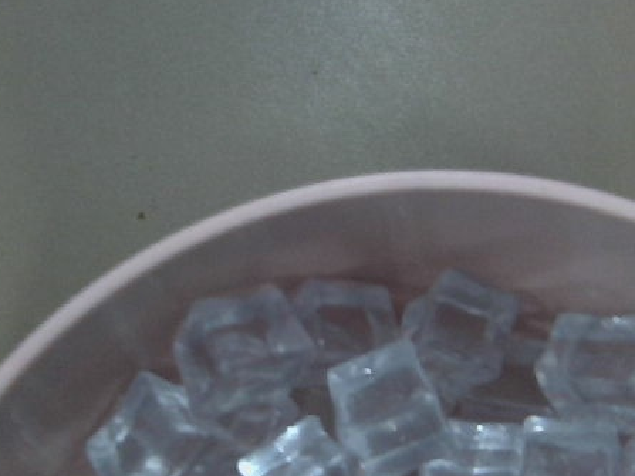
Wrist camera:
- is the point at (159, 357) closer than 310 millimetres to the camera
Return a boolean.
- True
- depth of the point at (76, 397)
Reply in plain English.
- That's 186 millimetres.
- i need the depth for the point at (209, 216)
Reply in plain English.
- It's 215 millimetres away.
- I want to know how far the point at (310, 162) is from the camera. Reply in plain English.
- The depth is 218 millimetres.
- Is the point at (405, 262) out past 100 millimetres from the camera? Return a boolean.
- True
- distance from camera to the point at (360, 274)? Reply in plain English.
- Somewhere near 189 millimetres.
- How much distance lies between the point at (76, 397) and the point at (159, 357), point to point? Reply in plain English.
- approx 27 millimetres
- What's the spatial distance between the point at (360, 274) and the point at (209, 216)? Reply in plain English.
- Close to 57 millimetres.
